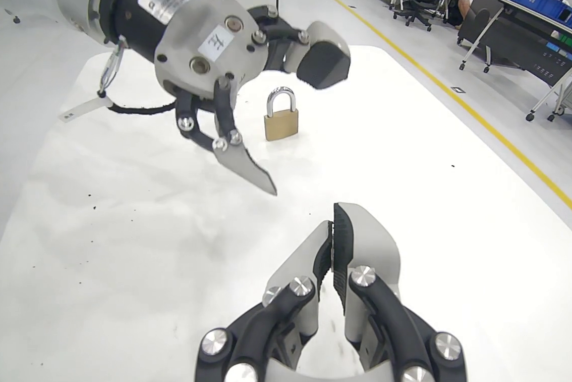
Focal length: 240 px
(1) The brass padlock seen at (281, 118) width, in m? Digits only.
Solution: 0.039
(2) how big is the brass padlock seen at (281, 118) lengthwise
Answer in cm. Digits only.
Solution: 6.2
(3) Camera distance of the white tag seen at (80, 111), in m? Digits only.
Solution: 0.300
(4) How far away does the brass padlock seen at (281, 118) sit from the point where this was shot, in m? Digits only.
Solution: 0.290
